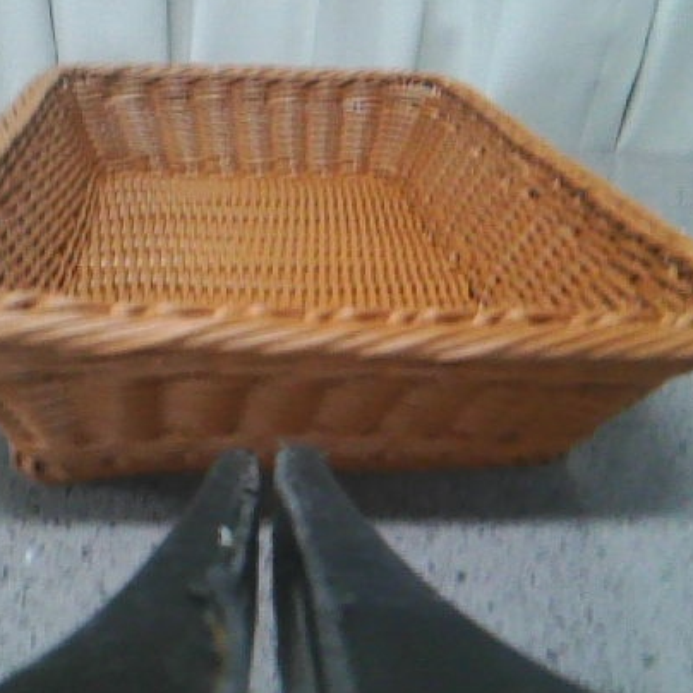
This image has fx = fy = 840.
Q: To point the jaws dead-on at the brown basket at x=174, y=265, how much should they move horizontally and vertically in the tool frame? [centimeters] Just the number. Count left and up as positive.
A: (3.6, -4.0)
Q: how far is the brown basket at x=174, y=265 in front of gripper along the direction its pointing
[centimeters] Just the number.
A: 25.7
